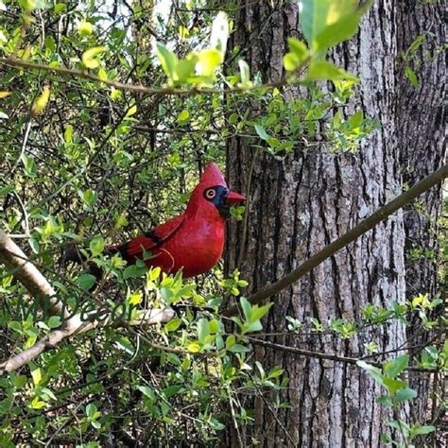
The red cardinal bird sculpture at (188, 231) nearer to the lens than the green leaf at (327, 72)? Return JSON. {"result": false}
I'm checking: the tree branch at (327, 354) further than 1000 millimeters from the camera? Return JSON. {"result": true}
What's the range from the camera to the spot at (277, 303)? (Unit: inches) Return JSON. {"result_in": 69.2}
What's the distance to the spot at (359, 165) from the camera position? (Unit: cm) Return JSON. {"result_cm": 177.9}
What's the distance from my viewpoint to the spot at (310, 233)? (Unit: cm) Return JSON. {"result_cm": 175.2}
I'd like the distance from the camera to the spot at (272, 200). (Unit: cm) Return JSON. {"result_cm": 177.7}
